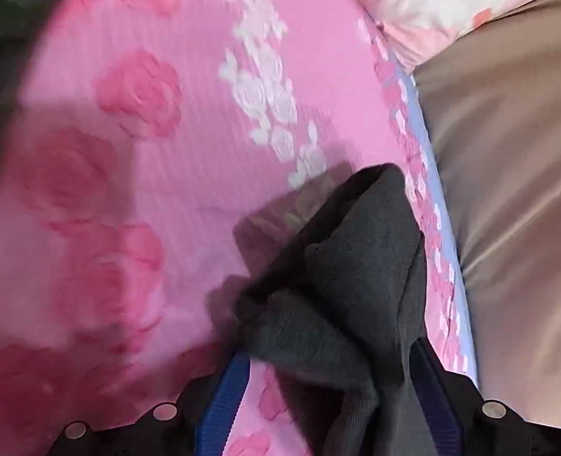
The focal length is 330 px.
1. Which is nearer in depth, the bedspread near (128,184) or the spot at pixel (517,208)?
The bedspread near (128,184).
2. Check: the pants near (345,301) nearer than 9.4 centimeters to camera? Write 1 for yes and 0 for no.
0
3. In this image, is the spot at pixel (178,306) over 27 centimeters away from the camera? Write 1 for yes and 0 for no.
0
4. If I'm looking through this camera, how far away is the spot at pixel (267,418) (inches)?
5 inches.
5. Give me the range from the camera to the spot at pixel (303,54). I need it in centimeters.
21 centimeters.
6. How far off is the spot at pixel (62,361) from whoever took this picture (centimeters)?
7 centimeters.
